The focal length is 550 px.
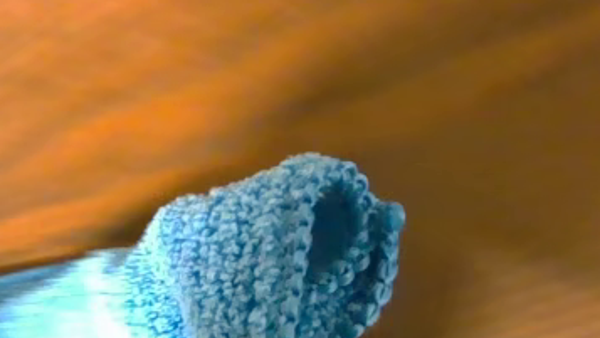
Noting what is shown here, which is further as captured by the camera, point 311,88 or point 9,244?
point 9,244

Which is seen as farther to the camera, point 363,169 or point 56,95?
point 56,95

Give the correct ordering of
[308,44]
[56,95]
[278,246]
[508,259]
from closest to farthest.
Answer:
[278,246] < [508,259] < [308,44] < [56,95]

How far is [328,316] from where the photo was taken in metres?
0.110

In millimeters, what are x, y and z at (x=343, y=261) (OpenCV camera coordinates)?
(9, 19, 111)

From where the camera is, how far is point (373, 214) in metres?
0.113

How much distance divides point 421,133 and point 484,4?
0.122ft

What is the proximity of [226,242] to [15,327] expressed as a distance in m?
0.114

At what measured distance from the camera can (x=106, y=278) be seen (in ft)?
0.535

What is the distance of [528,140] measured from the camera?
5.61 inches

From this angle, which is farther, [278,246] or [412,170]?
[412,170]

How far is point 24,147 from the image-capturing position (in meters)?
0.188

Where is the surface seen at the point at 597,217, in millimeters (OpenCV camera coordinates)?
(71, 12, 137)

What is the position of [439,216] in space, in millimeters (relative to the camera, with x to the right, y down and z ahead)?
(36, 13, 147)

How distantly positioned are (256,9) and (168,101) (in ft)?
0.130

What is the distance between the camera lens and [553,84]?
0.467 ft

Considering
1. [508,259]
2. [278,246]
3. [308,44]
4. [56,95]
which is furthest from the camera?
[56,95]

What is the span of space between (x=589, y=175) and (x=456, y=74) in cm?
4.1

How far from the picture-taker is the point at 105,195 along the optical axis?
6.95 inches

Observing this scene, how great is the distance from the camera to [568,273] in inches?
5.39

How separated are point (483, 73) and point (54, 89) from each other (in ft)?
0.457

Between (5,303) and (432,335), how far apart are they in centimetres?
13.8

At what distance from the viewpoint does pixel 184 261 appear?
0.102 meters
